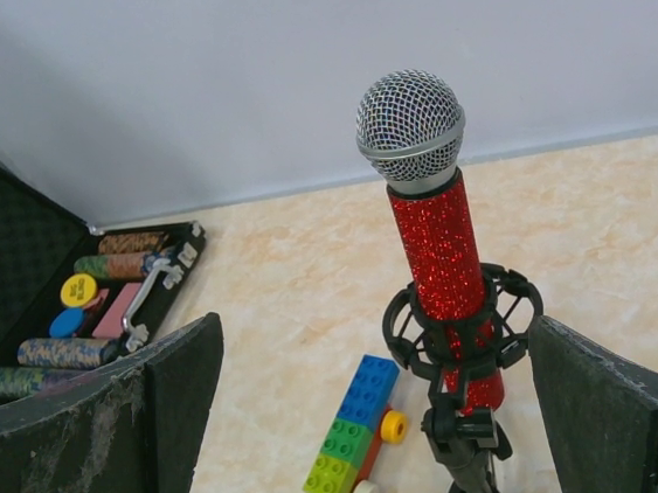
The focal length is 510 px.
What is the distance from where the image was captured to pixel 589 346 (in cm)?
10.7

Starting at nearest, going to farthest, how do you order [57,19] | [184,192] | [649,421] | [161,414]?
[649,421], [161,414], [57,19], [184,192]

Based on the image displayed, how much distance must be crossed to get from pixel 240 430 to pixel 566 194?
0.443 meters

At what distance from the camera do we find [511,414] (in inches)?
16.46

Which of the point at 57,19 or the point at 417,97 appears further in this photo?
the point at 57,19

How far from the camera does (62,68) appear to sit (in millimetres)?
750

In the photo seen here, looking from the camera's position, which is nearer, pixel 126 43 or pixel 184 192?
pixel 126 43

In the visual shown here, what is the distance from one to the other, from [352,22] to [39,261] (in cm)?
57.9

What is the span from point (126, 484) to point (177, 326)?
1.989 feet

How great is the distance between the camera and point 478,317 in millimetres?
276

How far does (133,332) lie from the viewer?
2.097 ft

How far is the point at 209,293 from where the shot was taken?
69.7 centimetres

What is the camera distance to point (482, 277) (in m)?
0.292

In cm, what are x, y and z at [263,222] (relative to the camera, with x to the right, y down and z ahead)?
(-9.4, -3.5, 76.2)

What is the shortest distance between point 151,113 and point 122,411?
0.751 metres

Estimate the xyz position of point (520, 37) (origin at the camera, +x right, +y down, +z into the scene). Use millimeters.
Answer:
(220, -240, 561)

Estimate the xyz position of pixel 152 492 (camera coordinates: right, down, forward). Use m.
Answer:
(-0.036, 0.051, 0.107)

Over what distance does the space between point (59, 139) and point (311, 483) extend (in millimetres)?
713

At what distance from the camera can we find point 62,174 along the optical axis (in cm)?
92.3

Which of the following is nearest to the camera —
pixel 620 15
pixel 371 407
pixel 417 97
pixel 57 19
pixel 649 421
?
pixel 649 421

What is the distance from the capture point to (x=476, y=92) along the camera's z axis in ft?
2.053

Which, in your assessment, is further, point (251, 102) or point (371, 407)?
point (251, 102)

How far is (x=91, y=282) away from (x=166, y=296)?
0.150m
